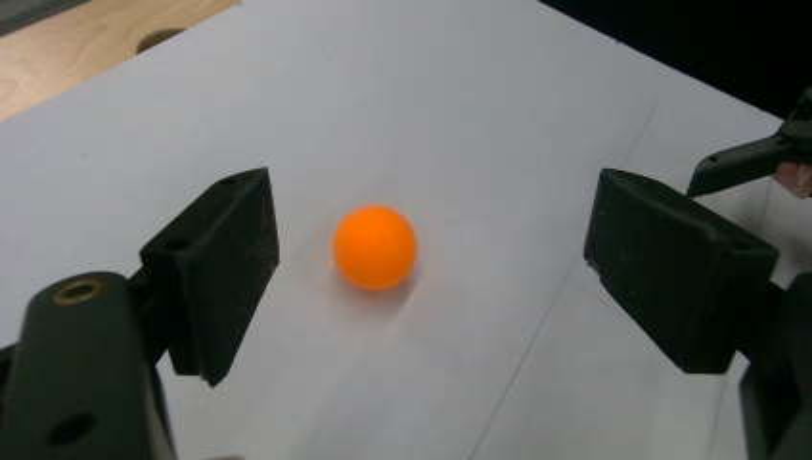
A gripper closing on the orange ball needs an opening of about 4 cm.
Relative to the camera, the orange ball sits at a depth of 18 cm.
